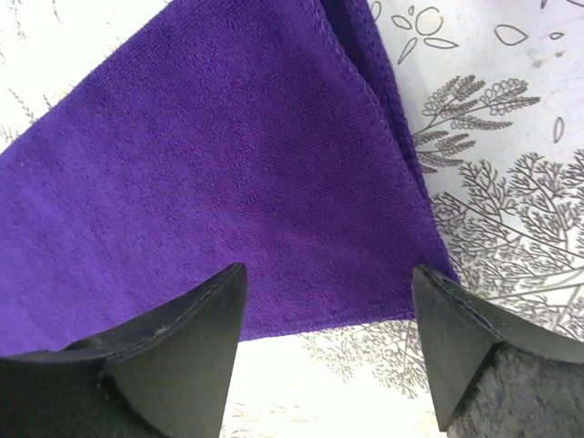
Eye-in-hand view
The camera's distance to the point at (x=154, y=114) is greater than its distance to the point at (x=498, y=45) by 6.8 cm.
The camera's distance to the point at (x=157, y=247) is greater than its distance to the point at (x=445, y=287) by 10.5 cm.
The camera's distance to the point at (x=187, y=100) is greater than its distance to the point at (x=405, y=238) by 2.3 cm.
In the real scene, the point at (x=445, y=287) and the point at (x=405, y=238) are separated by 3.8 cm, point to point.
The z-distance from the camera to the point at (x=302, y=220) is 16.5 cm.
